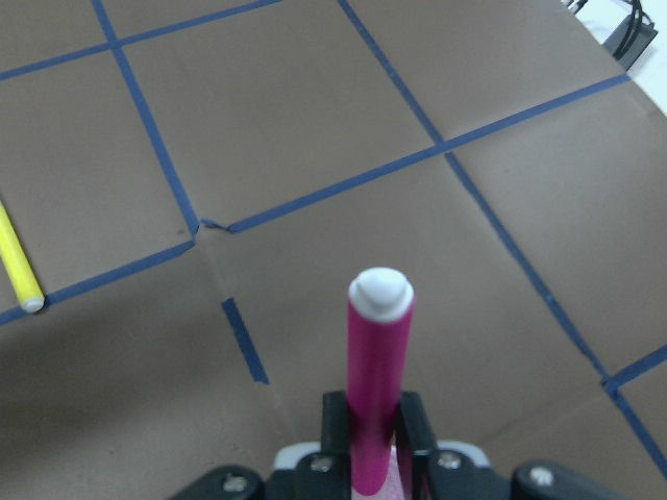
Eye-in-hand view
Question: How much distance lies between point column 134, row 83 and point column 2, row 452, point to point, in cm? Tell me briefly.
Answer: Roughly 32.9 cm in a straight line.

Question: Give the pixel coordinates of a pink pen.
Answer: column 377, row 386

